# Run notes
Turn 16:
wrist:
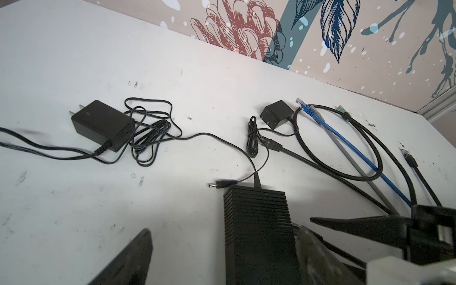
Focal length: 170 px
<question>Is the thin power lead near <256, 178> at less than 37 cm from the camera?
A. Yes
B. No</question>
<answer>A</answer>
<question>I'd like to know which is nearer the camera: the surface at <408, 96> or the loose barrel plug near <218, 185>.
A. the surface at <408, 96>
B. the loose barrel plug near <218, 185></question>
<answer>B</answer>
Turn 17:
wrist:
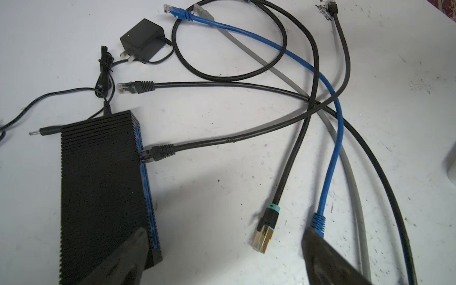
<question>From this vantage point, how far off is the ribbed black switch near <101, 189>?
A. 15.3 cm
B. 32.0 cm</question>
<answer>A</answer>
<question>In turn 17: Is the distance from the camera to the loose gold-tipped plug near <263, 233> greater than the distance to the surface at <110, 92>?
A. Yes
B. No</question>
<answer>B</answer>
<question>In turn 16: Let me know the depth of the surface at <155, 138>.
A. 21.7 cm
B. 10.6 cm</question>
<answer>A</answer>
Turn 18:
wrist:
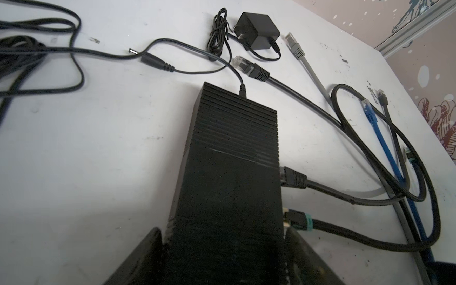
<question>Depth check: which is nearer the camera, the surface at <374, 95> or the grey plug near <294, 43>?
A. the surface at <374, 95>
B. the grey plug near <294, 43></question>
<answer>B</answer>
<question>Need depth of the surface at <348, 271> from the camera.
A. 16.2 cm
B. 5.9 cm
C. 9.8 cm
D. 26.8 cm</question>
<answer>A</answer>
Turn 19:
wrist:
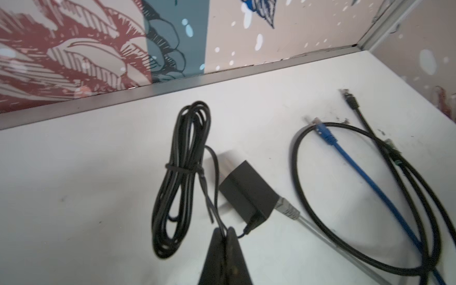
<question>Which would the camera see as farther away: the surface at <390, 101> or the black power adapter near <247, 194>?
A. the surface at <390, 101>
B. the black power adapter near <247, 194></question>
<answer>A</answer>
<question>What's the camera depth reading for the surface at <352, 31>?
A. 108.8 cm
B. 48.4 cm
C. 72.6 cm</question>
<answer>B</answer>
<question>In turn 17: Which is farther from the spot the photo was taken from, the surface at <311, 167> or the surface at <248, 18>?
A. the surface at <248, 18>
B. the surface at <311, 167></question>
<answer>A</answer>
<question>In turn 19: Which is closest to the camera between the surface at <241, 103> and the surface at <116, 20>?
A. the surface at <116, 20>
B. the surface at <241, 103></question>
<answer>A</answer>
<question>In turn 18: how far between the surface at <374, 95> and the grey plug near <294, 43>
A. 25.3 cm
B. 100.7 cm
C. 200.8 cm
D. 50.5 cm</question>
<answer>A</answer>
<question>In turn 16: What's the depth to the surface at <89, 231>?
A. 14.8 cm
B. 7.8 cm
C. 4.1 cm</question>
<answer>A</answer>
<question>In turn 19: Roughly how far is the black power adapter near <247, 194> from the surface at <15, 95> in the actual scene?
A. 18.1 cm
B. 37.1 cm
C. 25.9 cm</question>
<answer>C</answer>
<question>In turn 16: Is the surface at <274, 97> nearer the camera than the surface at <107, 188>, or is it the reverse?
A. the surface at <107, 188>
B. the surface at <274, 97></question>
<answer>A</answer>
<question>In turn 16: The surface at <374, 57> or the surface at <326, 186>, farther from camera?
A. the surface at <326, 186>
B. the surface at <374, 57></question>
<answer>B</answer>
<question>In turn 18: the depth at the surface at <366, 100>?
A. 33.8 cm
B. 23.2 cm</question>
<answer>A</answer>
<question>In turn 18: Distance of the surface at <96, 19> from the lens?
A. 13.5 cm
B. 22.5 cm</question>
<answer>A</answer>
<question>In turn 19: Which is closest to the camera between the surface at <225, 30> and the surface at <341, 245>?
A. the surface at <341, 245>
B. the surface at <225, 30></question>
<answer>A</answer>
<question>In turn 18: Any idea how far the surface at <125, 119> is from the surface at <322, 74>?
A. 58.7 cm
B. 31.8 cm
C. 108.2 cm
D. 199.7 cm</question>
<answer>B</answer>
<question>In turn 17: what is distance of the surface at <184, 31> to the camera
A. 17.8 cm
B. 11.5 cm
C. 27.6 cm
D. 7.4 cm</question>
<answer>C</answer>
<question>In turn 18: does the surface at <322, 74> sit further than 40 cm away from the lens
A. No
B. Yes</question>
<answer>A</answer>
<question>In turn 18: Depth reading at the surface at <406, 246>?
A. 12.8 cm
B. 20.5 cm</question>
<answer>B</answer>
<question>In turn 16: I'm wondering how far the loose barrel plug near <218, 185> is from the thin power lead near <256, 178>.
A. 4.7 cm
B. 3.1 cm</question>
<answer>A</answer>
